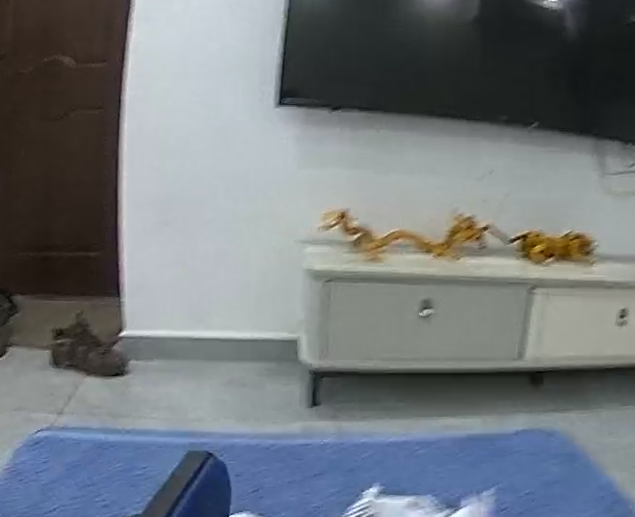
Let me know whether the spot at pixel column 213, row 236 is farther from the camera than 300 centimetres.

no

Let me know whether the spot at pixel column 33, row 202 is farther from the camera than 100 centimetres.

yes

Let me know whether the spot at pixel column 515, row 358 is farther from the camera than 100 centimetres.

yes

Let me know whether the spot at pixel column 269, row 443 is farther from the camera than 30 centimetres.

yes

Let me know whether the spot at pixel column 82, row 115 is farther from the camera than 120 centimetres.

yes

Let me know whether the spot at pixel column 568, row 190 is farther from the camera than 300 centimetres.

no

